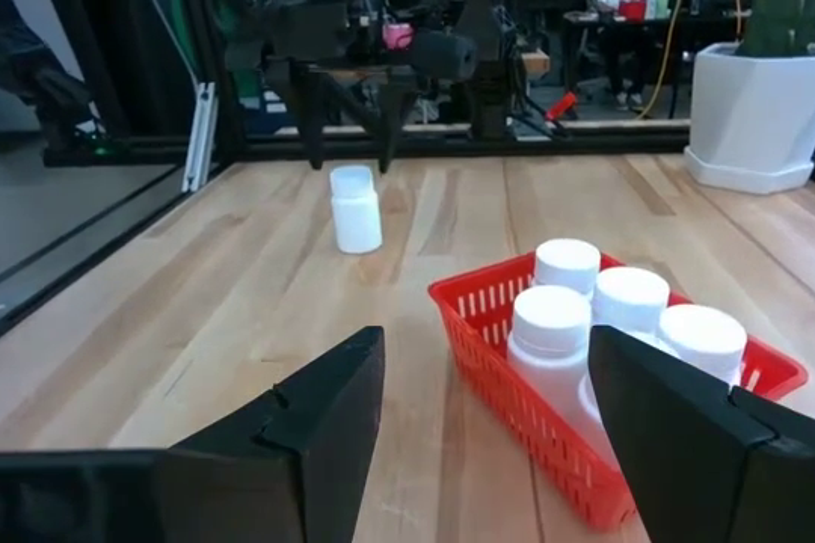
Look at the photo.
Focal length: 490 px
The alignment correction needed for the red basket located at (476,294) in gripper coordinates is 4 mm right and 61 mm down.
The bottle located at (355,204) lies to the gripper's left.
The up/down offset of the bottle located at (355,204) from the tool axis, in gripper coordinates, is 40 mm down.
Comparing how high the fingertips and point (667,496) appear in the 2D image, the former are higher.
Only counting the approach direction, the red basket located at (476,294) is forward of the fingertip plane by 172 mm.
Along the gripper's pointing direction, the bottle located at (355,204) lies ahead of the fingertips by 313 mm.
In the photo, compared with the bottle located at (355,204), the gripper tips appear lower.
